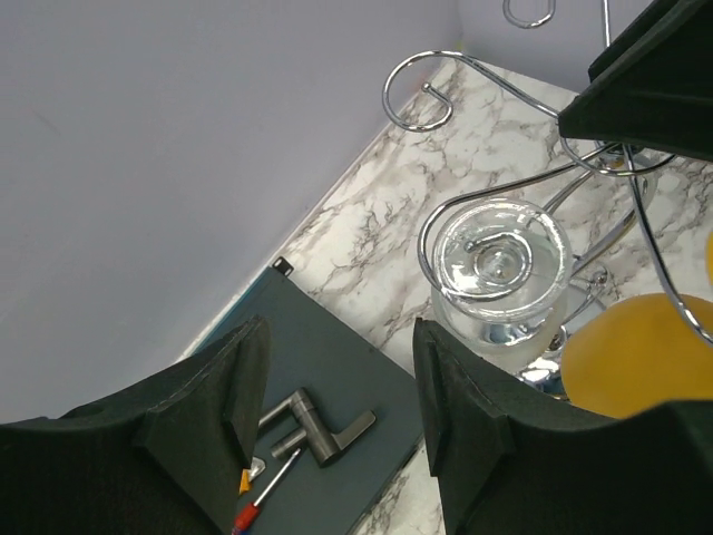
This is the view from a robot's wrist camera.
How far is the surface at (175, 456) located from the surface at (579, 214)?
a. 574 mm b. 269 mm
a
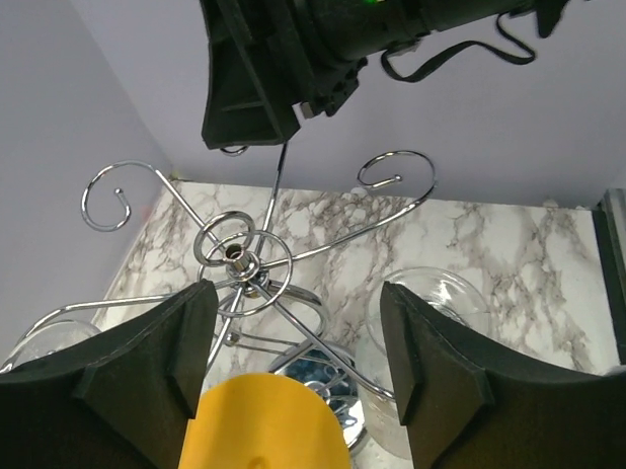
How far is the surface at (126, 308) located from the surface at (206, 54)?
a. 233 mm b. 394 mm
b
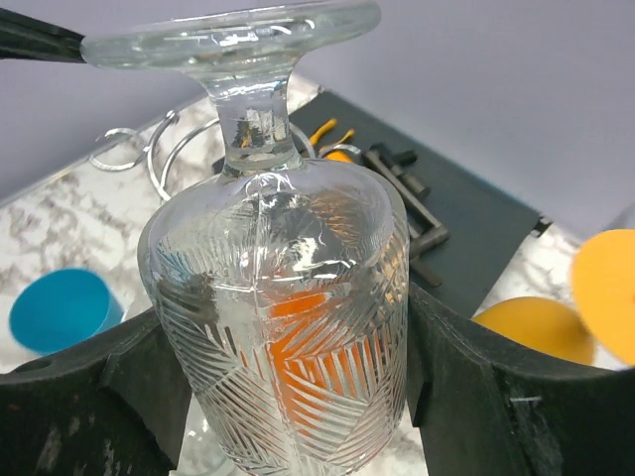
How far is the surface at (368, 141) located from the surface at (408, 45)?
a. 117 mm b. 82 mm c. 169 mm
c
